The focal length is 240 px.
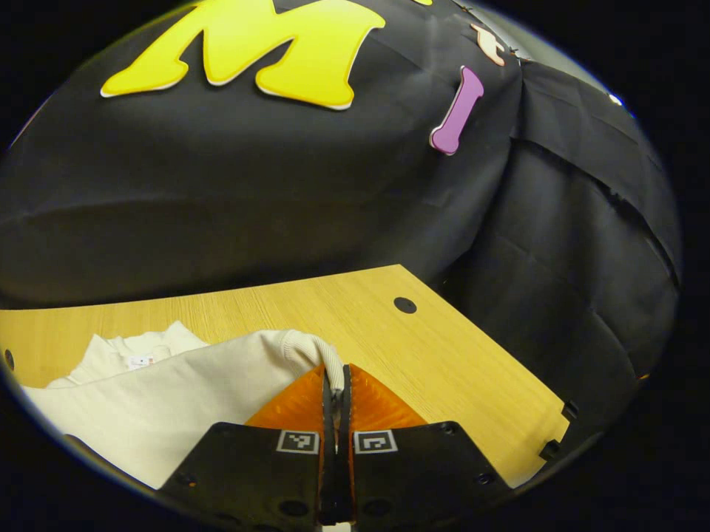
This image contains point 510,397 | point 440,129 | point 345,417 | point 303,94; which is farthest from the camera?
point 440,129

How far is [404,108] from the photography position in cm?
32.5

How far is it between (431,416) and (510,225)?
71.2 centimetres

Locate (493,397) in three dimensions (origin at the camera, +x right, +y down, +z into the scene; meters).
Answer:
(0.235, 0.243, 0.284)

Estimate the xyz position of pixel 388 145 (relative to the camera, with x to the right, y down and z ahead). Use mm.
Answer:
(63, -246, 371)

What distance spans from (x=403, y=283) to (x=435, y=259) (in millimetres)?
246

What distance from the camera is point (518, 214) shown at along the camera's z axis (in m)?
0.644

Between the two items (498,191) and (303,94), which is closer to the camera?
(303,94)

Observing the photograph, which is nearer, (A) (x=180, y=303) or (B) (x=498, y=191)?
(A) (x=180, y=303)

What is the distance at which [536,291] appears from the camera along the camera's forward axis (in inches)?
23.96

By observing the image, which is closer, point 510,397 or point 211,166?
point 211,166

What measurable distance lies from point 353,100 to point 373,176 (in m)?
0.166

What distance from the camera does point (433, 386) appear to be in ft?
0.952

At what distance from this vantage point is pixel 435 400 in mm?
266

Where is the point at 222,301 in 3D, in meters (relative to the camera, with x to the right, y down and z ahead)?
(-0.200, 0.062, 0.316)

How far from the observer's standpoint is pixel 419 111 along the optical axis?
13.69 inches

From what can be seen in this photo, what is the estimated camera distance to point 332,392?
0.337ft

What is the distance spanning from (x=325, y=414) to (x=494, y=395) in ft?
1.200

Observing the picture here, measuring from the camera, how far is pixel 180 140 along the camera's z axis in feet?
0.599

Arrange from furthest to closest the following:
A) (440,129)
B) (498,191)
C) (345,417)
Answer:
(498,191), (440,129), (345,417)

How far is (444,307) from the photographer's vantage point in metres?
0.490

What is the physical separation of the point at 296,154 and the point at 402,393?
15.78 inches

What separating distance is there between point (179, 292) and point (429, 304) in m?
0.484
